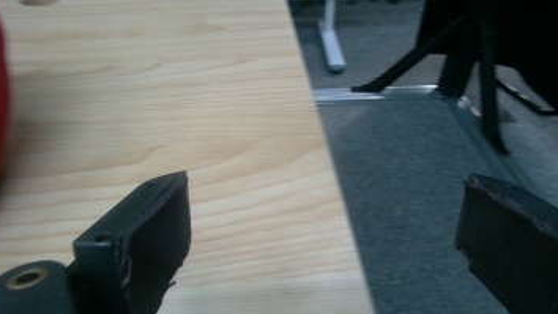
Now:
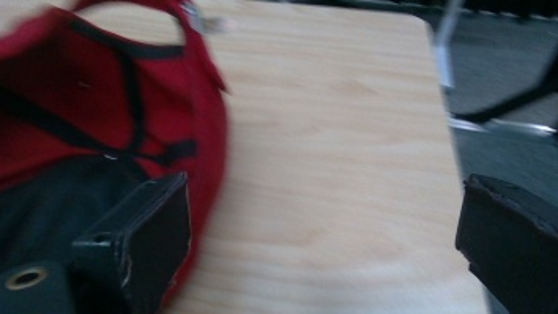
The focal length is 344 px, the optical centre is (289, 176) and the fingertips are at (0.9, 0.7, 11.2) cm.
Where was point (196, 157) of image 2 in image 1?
out of view
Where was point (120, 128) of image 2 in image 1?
out of view
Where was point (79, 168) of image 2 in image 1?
out of view
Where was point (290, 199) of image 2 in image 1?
[123, 127]
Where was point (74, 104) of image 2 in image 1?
out of view
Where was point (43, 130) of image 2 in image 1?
out of view
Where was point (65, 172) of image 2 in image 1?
out of view
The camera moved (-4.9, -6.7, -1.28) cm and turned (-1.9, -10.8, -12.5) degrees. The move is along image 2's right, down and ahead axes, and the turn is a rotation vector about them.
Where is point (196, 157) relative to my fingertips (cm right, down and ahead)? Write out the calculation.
Same point in image 1: out of view, so can't triangulate
Depth ≈ 22.6 cm
Right of the camera = (x − centre x) × depth ÷ focal length = (196 − 289) × 22.6 ÷ 344 = -6.1 cm
Down from the camera = (y − centre y) × depth ÷ focal length = (157 − 176) × 22.6 ÷ 344 = -1.2 cm
Offset = (right, down, depth) − fingertips = (-6.1, -1.2, 22.6) − (0.9, 0.7, 11.2) = (-7.0, -1.9, 11.4) cm
Would the fingertips close on that exact spot? no
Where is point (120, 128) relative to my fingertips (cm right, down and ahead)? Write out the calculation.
Same point in image 1: out of view, so can't triangulate
Depth ≈ 24.7 cm
Right of the camera = (x − centre x) × depth ÷ focal length = (120 − 289) × 24.7 ÷ 344 = -12.1 cm
Down from the camera = (y − centre y) × depth ÷ focal length = (128 − 176) × 24.7 ÷ 344 = -3.4 cm
Offset = (right, down, depth) − fingertips = (-12.1, -3.4, 24.7) − (0.9, 0.7, 11.2) = (-13.0, -4.1, 13.5) cm
Would the fingertips close on that exact spot? no
